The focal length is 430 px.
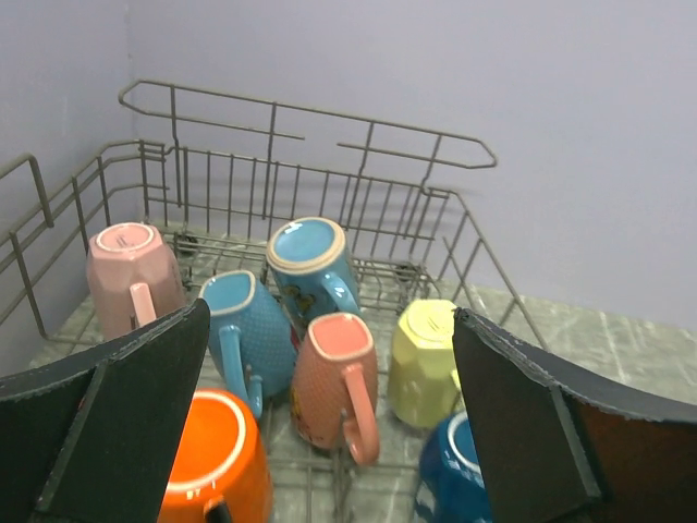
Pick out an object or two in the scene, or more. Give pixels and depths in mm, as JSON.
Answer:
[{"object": "orange mug", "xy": [212, 463], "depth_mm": 260}]

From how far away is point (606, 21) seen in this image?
0.48m

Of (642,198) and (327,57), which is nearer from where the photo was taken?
(327,57)

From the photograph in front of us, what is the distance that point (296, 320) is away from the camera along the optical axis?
0.47 m

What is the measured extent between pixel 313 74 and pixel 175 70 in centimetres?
17.5

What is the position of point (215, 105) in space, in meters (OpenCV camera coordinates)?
(-0.173, -0.209, 0.557)

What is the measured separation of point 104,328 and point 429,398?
0.31 m

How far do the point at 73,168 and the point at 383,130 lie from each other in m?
0.37

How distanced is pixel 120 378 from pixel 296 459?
1.152 ft

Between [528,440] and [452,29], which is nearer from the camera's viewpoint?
[528,440]

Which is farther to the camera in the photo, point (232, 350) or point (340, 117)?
point (340, 117)

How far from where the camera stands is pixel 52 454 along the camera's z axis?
72 mm

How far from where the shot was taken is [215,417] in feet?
0.93

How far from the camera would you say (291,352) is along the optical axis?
0.39m

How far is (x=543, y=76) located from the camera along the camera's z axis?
52.0 cm

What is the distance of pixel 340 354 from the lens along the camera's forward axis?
1.087ft

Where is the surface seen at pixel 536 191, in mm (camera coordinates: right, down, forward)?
(273, -105, 611)

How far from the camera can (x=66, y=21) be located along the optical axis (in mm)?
393
